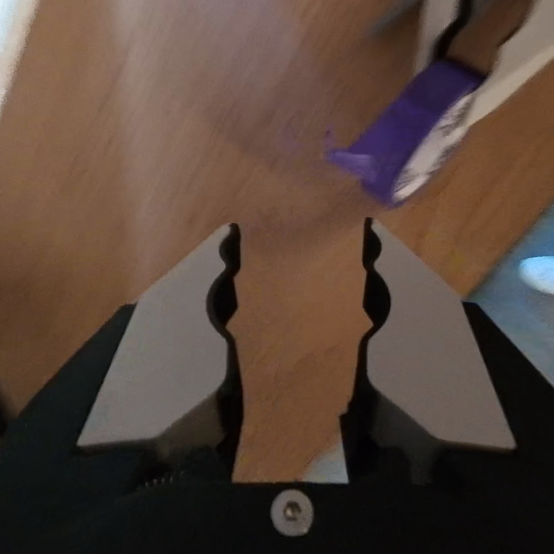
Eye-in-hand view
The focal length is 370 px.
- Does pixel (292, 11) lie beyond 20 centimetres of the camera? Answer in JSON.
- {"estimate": true}
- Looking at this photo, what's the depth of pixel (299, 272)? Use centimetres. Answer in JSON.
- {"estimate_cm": 32.8}
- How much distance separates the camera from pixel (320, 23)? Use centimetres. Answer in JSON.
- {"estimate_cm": 29.7}
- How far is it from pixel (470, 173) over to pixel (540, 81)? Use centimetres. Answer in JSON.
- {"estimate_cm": 7.2}
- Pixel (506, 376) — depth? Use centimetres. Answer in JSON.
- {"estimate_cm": 7.1}
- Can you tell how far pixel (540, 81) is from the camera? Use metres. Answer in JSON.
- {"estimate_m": 0.228}
